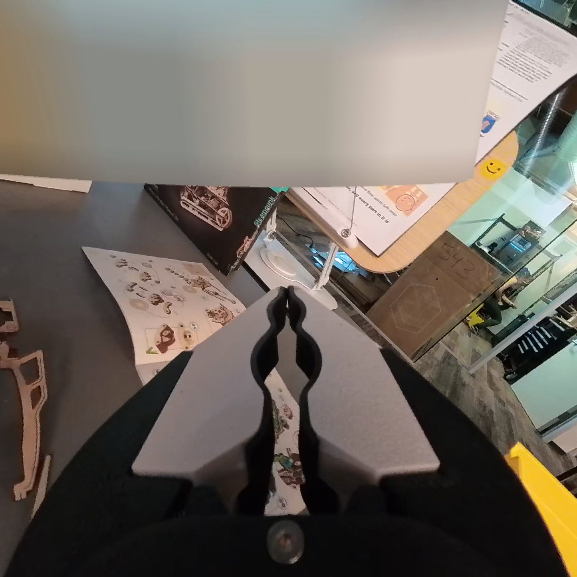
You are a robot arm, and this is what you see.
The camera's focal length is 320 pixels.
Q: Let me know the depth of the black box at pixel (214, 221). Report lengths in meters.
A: 0.432 m.
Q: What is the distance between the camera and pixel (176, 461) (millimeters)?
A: 63 mm.
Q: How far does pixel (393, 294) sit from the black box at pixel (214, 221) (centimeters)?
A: 253.6 cm.
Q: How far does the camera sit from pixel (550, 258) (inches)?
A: 183.7 in.
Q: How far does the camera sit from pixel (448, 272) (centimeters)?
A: 251.7 cm.
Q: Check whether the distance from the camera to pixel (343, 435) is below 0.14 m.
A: Yes.
